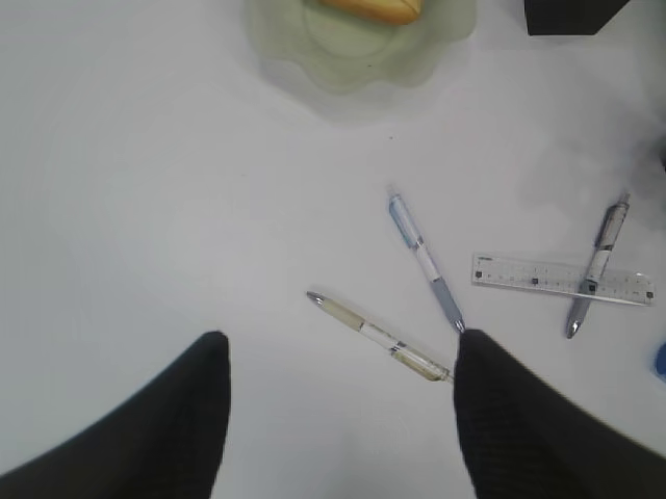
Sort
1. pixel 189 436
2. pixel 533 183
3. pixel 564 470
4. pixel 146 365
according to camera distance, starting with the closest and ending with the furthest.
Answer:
pixel 564 470 → pixel 189 436 → pixel 146 365 → pixel 533 183

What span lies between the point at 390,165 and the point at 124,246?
0.249m

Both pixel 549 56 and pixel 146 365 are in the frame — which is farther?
pixel 549 56

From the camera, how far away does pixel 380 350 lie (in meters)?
0.449

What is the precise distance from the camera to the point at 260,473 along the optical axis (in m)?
0.426

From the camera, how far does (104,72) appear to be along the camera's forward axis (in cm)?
47.0

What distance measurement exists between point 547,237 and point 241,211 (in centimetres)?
28.3

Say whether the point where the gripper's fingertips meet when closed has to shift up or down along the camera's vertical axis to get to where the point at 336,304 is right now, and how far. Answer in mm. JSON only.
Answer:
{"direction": "down", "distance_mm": 32}

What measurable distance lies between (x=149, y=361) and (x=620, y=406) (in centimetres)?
41.4

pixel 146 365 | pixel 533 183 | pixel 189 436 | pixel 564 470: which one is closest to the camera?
pixel 564 470

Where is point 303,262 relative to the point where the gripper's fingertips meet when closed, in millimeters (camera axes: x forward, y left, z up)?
(336, 29, 4)

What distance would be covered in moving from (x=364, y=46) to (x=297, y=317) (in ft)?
0.859

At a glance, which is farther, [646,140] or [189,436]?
[646,140]

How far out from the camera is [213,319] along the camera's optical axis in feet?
1.453

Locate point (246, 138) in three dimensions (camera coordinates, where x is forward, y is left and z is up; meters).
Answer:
(0.471, 0.080, 0.086)

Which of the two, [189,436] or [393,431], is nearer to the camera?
[189,436]

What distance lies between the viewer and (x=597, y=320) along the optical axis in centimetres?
47.1

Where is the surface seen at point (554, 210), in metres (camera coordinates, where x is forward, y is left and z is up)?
(0.483, -0.207, 0.020)

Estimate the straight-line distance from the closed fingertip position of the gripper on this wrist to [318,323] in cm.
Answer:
33.3

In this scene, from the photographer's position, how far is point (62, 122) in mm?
460

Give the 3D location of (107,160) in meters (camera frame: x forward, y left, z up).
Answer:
(0.458, 0.200, 0.063)

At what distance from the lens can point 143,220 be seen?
1.483 ft

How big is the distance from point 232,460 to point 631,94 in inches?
19.79

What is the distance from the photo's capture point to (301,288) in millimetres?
453

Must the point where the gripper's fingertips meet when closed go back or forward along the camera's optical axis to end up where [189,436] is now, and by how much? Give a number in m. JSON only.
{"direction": "back", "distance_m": 0.028}

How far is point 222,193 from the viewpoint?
461 millimetres

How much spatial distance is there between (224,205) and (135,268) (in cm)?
9.3
